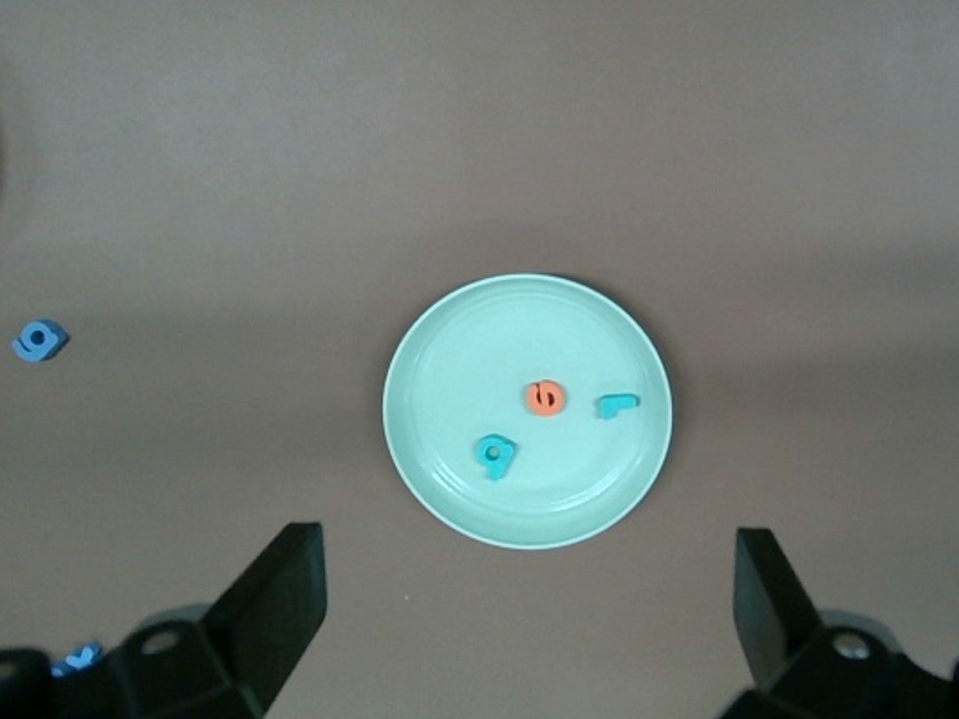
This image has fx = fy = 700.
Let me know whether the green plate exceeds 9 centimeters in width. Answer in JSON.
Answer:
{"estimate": true}
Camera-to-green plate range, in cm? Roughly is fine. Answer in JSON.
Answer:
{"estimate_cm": 49}
